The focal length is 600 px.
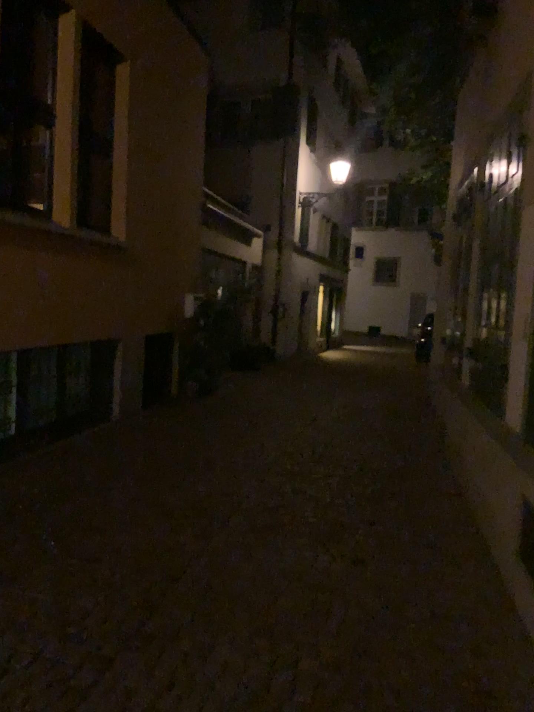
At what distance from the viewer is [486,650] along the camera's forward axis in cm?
274

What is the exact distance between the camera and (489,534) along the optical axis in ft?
12.1

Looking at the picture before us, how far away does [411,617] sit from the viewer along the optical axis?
119 inches

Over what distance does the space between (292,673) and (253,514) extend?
1826 millimetres

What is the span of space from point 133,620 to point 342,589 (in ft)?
3.71

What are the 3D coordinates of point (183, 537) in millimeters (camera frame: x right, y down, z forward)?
(-537, 1230, 3898)

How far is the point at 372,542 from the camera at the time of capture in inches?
156

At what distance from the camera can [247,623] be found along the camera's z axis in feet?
9.66

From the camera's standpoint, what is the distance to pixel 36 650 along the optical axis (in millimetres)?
2607

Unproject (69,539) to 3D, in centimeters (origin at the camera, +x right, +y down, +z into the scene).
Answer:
(-121, 118, 369)

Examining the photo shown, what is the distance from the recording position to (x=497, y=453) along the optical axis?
154 inches

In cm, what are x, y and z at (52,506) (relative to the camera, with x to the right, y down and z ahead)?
(-148, 110, 414)

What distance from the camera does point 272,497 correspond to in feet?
15.6

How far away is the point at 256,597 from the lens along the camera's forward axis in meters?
3.19
